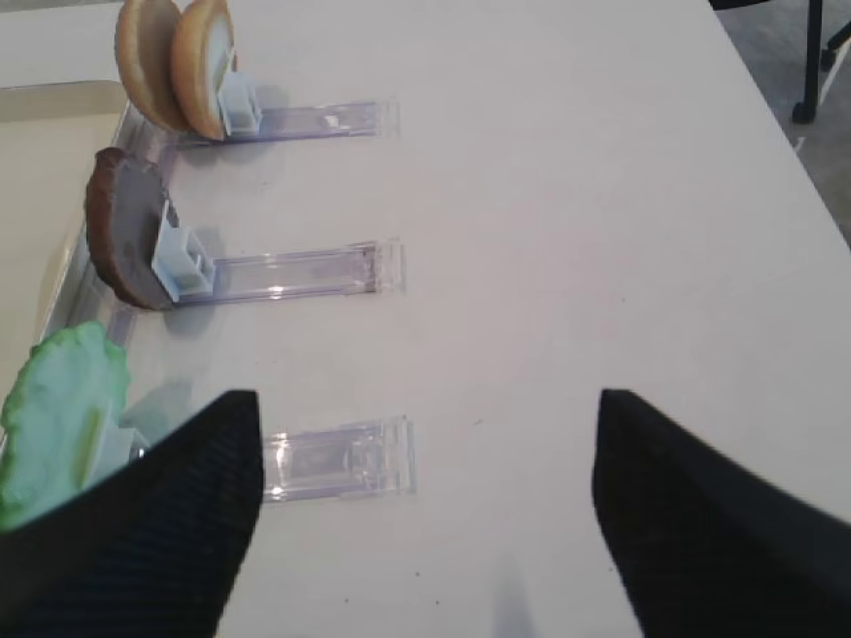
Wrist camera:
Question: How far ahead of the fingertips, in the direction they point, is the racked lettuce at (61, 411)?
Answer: I'd say 12.4cm.

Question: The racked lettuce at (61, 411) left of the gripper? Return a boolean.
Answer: true

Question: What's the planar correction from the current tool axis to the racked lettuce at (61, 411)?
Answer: Go 14.6cm left and 7.1cm down.

